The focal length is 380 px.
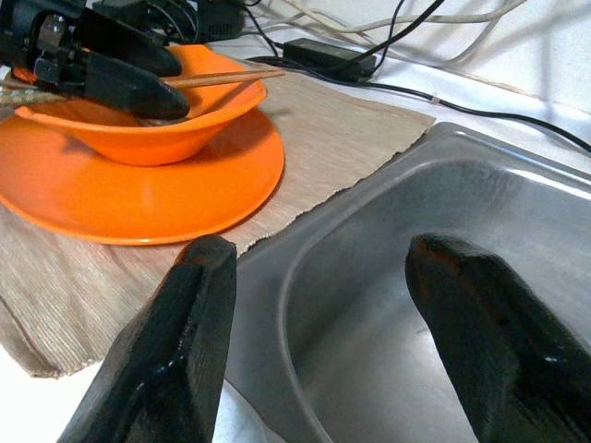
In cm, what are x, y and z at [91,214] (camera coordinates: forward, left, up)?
(23.0, 12.6, 0.3)

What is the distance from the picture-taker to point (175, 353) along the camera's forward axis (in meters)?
0.06

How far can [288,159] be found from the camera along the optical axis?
1.044 feet

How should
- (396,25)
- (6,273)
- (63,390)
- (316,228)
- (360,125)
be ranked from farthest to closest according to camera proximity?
(396,25) > (360,125) > (316,228) > (6,273) > (63,390)

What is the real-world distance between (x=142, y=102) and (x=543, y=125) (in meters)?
0.41

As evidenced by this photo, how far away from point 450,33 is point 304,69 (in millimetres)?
192

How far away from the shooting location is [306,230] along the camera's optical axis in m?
0.25

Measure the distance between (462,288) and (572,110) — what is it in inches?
17.65

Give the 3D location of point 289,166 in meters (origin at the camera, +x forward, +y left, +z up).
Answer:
(0.309, 0.004, 0.044)

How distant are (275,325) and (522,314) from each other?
149mm

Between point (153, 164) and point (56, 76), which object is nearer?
point (56, 76)

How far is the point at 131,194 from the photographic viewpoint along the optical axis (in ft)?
0.83

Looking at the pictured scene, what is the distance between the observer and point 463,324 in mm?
76

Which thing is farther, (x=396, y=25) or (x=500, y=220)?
(x=396, y=25)

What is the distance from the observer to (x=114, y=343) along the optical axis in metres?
0.06

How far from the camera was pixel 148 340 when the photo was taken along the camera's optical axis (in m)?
0.06

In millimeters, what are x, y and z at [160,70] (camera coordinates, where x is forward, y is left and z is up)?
(282, 103, 114)

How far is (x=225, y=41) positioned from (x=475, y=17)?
381 millimetres

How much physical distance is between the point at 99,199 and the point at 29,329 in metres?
0.10

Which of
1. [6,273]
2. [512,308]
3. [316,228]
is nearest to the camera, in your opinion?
[512,308]

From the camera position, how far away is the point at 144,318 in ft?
0.21

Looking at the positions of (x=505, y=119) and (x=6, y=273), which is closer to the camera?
(x=6, y=273)

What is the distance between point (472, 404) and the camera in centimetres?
7.4
